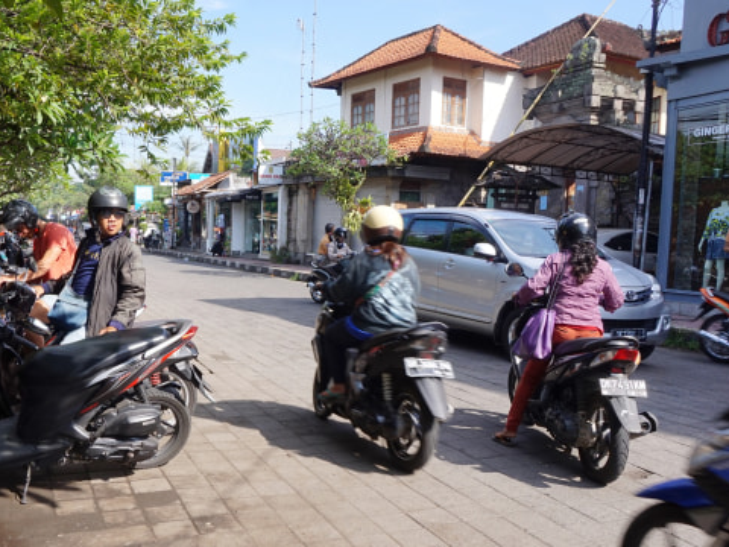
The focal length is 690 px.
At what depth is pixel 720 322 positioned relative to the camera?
8.56 meters

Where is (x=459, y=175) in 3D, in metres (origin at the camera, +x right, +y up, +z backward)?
(3.11, 3.22, -22.67)

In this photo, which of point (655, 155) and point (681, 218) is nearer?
point (681, 218)

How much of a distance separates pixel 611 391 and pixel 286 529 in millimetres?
1952

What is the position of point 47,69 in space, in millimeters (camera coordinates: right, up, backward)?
(-2906, 1875, -6185)

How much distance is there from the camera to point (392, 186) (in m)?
22.1

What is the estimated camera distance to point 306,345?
8376 mm

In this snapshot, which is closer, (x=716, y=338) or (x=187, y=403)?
(x=187, y=403)

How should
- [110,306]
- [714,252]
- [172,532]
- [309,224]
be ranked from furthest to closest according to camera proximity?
[309,224], [714,252], [110,306], [172,532]

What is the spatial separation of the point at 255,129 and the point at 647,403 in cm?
479

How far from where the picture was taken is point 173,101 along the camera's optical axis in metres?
7.62

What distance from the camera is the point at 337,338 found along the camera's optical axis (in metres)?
4.54

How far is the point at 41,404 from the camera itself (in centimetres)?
338

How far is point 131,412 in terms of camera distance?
365 cm

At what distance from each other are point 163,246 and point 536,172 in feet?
99.2

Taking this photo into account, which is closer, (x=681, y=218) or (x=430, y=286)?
(x=430, y=286)

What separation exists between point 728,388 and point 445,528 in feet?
15.7

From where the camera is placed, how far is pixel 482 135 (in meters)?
23.0

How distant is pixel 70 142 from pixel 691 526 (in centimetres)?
808

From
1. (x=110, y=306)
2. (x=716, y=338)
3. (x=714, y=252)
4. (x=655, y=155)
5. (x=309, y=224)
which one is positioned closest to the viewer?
(x=110, y=306)

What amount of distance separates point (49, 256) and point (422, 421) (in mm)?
3359

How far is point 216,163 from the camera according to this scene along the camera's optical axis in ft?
151

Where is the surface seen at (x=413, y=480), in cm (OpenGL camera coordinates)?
(28, -120, -400)
